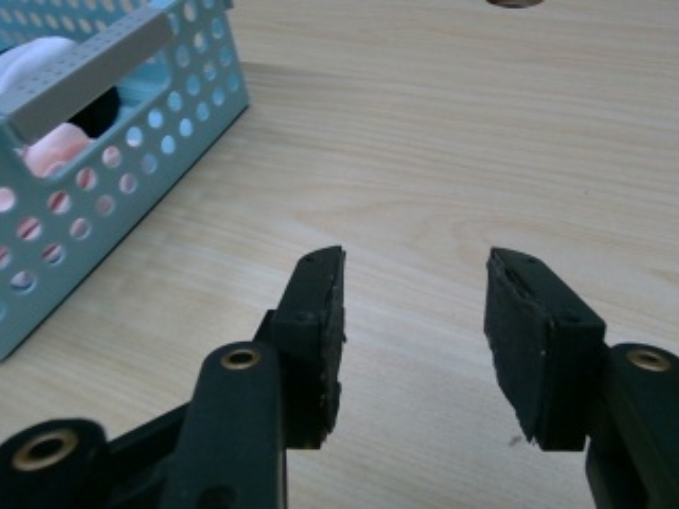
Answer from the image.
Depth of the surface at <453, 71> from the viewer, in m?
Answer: 0.291 metres.
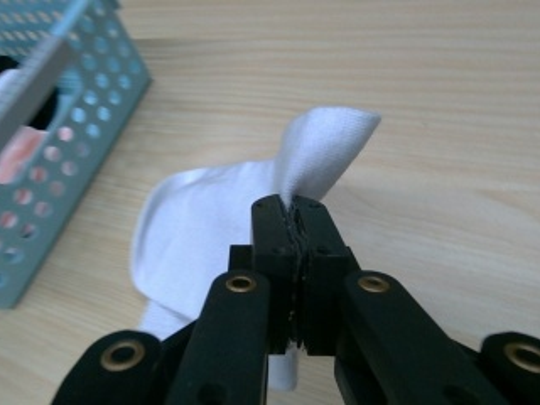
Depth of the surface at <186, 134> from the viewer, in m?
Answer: 0.247 metres.
